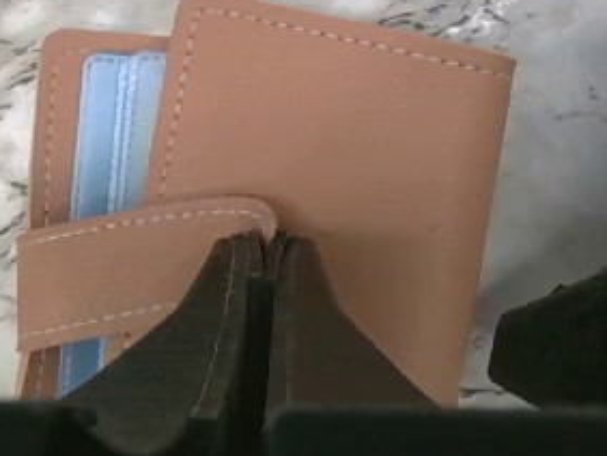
Prompt: Tell me the distance from the viewpoint to the spot at pixel (530,222).
Response: About 14.9 centimetres

Prompt: The spot at pixel (298,224) or the spot at pixel (605,379): which one is farther away from the camera?
Response: The spot at pixel (298,224)

Prompt: Depth estimate for the spot at pixel (382,41), please.
Response: About 13.8 centimetres

Prompt: How far apart, point to point, are the spot at pixel (605,379) and the spot at pixel (39,315)?
Response: About 8.9 centimetres

Prompt: How far into the scene is the spot at pixel (573,274), counting from the camera?
Response: About 15.0 centimetres

